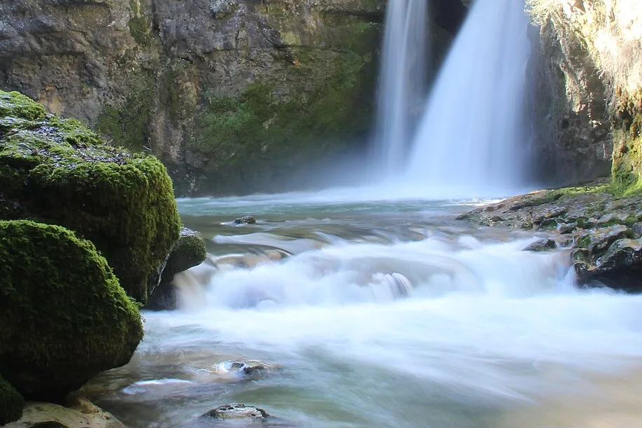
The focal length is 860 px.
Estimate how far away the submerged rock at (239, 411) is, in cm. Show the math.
Edge pixels: (202, 414), (267, 413)
Physical span ≈ 37.6 cm
Span in pixels = √((267 - 202)² + (414 - 413)²) = 65 px
Distance from the camera = focal length × physical span / span in pixels = 860 × 37.6 / 65 = 497.5 cm
